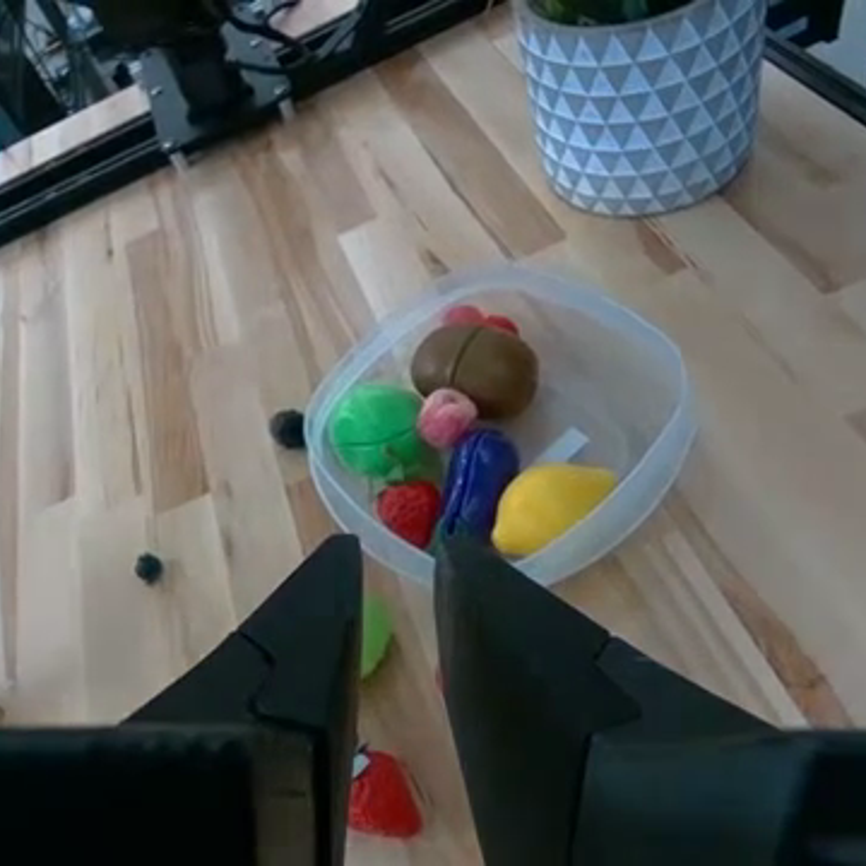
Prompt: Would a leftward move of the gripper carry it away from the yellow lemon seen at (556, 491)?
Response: yes

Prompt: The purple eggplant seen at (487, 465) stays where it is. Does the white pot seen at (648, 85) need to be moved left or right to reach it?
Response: left

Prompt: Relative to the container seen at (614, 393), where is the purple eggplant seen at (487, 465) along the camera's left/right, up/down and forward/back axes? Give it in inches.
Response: left: 3.0 inches, then down: 1.4 inches, then back: 1.9 inches

